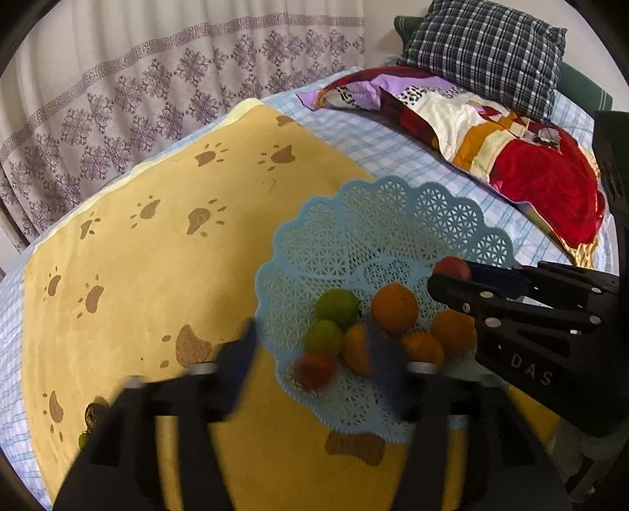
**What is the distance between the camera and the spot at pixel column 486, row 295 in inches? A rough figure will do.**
4

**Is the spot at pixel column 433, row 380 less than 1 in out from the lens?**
No.

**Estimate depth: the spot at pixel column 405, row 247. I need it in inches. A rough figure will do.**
9

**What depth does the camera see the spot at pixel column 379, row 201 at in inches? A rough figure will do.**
9

